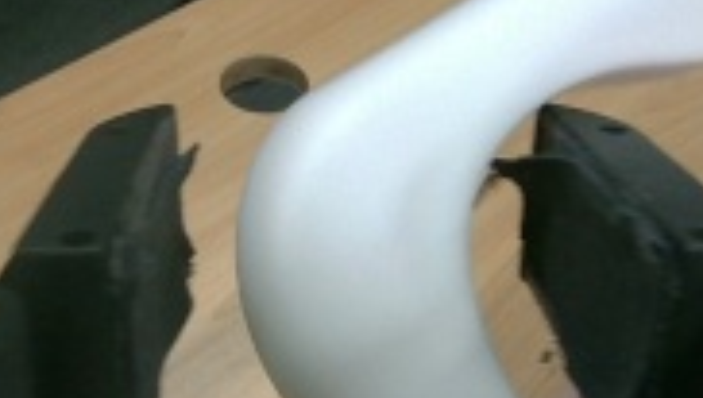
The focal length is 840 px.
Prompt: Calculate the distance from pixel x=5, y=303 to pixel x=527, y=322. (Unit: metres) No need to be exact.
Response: 0.33 metres.

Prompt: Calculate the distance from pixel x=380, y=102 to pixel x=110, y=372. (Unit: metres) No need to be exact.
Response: 0.04 metres.

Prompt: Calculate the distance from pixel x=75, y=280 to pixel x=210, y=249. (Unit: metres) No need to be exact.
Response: 0.31 metres.

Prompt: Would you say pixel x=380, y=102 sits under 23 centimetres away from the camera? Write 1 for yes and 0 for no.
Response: 1

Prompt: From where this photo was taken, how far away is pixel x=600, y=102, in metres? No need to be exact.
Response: 0.49 metres.

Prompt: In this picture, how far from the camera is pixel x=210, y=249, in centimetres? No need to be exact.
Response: 39 centimetres.

